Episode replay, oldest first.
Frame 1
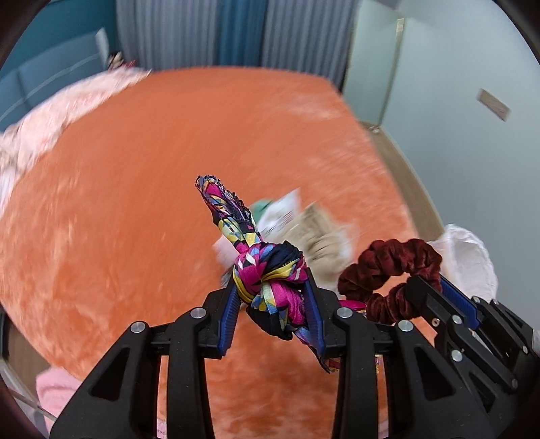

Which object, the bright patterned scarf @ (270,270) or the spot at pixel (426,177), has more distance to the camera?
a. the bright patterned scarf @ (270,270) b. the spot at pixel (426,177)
b

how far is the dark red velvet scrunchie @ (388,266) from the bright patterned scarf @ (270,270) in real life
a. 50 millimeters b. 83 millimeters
b

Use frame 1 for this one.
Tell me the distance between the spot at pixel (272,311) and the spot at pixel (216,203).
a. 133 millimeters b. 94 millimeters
b

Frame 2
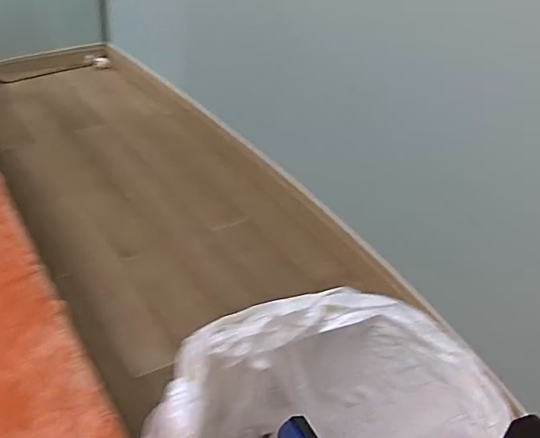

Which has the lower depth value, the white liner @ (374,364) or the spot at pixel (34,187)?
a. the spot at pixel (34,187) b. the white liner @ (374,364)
b

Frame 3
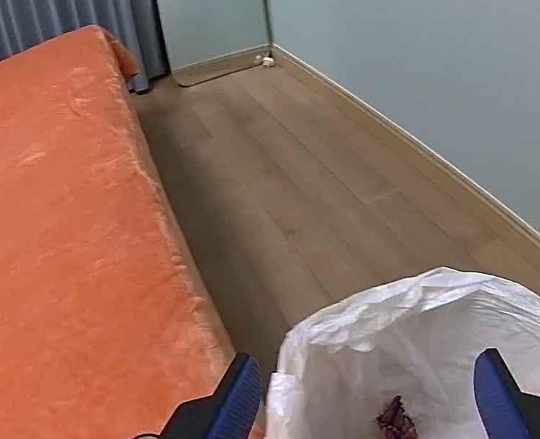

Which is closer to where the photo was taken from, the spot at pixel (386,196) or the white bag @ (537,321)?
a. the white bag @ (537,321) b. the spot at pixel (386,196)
a

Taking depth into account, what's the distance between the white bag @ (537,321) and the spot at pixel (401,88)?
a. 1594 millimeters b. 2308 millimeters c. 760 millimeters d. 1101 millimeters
d

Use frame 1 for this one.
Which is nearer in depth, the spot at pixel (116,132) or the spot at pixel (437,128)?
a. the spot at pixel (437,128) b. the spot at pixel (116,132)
b

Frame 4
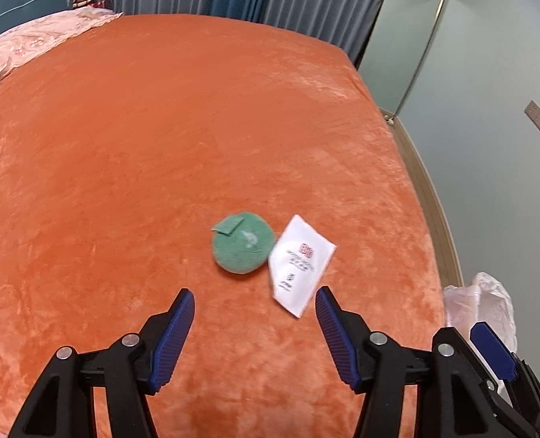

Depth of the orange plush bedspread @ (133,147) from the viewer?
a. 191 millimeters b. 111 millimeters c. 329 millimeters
c

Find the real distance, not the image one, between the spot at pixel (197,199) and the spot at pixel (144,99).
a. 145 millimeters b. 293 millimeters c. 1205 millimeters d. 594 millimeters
b

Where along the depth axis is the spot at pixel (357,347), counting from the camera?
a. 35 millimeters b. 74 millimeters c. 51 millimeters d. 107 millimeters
b

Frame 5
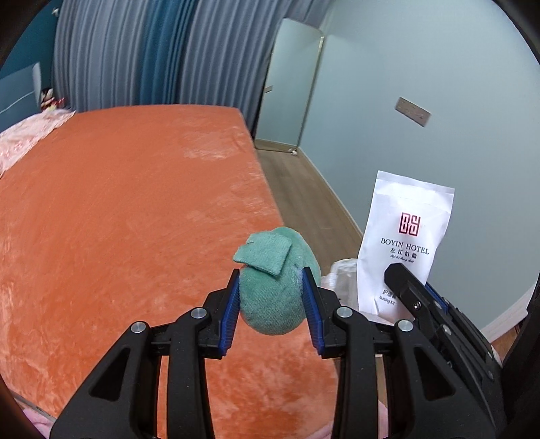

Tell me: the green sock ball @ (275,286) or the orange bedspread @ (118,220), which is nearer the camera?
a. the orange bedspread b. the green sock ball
b

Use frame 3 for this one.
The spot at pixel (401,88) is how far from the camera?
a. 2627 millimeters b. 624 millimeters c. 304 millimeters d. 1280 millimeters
d

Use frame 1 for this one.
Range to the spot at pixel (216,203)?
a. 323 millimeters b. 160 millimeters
b

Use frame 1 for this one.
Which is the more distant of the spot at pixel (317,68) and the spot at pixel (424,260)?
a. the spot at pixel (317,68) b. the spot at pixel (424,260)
a

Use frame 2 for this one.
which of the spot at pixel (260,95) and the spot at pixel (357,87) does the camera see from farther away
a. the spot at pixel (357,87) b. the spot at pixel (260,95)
b

